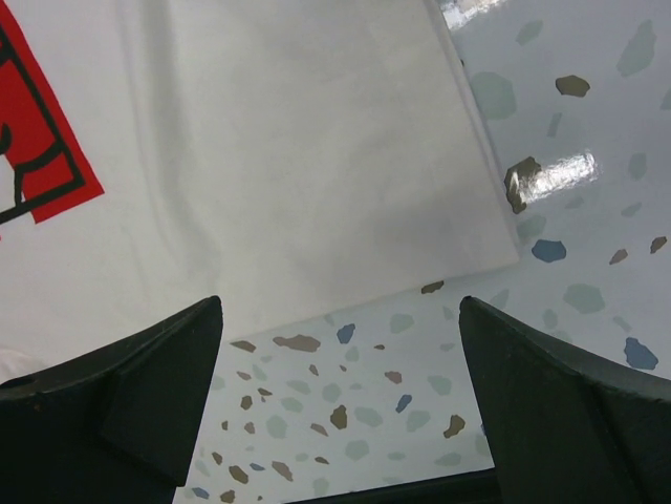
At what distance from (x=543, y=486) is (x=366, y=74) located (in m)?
0.176

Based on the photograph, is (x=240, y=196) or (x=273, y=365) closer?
(x=240, y=196)

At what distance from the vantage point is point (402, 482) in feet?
0.917

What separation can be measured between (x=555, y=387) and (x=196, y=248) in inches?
8.64

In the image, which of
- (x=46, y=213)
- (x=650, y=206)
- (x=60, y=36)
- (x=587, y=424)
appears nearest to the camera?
(x=587, y=424)

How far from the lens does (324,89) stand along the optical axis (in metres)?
0.202

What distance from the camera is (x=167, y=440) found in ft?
0.338

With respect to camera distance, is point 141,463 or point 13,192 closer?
point 141,463

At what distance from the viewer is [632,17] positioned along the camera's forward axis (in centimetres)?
16.2

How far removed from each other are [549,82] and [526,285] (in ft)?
0.316

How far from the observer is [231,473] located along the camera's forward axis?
1.051ft

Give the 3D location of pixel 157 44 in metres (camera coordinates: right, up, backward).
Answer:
(-0.098, 0.112, -0.215)

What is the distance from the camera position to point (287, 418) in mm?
285

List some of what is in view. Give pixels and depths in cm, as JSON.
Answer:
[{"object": "white shirt", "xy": [273, 168], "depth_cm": 22.3}, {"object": "logo", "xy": [31, 137], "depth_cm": 25.5}]

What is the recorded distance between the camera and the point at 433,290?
0.225 meters

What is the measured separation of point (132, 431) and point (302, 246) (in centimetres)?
15.6

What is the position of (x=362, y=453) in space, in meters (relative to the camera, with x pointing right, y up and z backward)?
(0.012, -0.132, -0.280)

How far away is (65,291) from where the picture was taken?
0.970 feet
